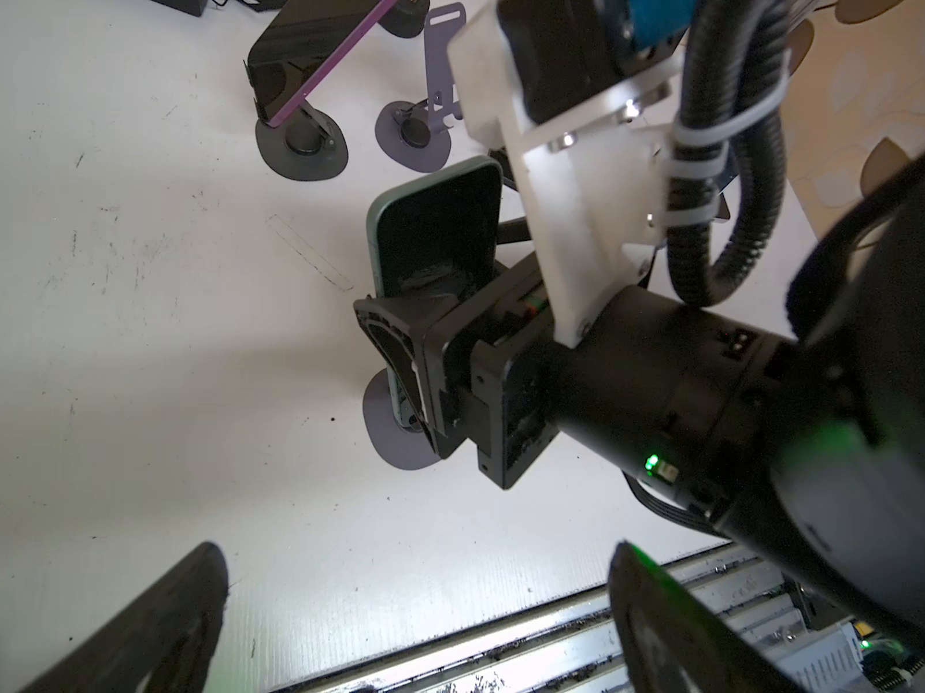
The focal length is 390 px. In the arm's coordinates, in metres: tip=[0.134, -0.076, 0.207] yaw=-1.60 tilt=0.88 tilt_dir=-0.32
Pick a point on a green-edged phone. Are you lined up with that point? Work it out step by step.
Green-edged phone: pixel (435, 241)
Where the gripper would land, going straight down: (321, 528)
Gap right in the picture ≈ 0.024 m
Gap up in the picture ≈ 0.120 m
Picture right, in the arm's axes = (cos(yaw), sin(yaw)) = (cos(-1.60), sin(-1.60)) = (-0.029, -1.000)
Picture up, in the arm's axes = (-sin(yaw), cos(yaw)) = (1.000, -0.029)
Move = gap right × picture right + gap up × picture up = 0.024 × (-0.029, -1.000) + 0.120 × (1.000, -0.029) = (0.119, -0.027) m
New position = tip + move = (0.134, -0.076) + (0.119, -0.027) = (0.253, -0.103) m
Length of the move = √(0.119² + (-0.027)²) = 0.122 m
Lined up (within 0.02 m)? 0.122 ≥ 0.02, so no
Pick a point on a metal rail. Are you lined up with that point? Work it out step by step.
Metal rail: pixel (585, 643)
Where the gripper would land, going straight down: (321, 528)
Gap right in the picture ≈ 0.210 m
Gap up in the picture ≈ -0.083 m
Picture right, in the arm's axes = (cos(yaw), sin(yaw)) = (cos(-1.60), sin(-1.60)) = (-0.029, -1.000)
Picture up, in the arm's axes = (-sin(yaw), cos(yaw)) = (1.000, -0.029)
Move = gap right × picture right + gap up × picture up = 0.210 × (-0.029, -1.000) + (-0.083) × (1.000, -0.029) = (-0.089, -0.208) m
New position = tip + move = (0.134, -0.076) + (-0.089, -0.208) = (0.045, -0.284) m
Length of the move = √((-0.089)² + (-0.208)²) = 0.226 m
Lined up (within 0.02 m)? 0.226 ≥ 0.02, so no
